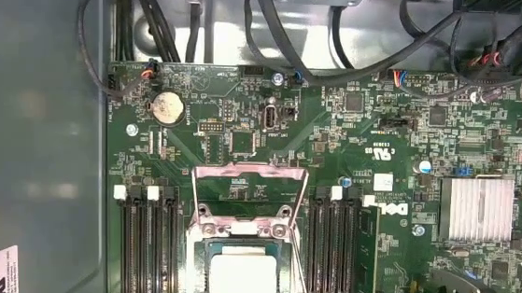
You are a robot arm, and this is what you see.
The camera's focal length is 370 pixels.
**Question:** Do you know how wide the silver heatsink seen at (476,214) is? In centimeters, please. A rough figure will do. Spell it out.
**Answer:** Five centimetres

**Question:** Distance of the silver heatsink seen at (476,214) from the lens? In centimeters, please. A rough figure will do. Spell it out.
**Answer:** Twenty-five centimetres

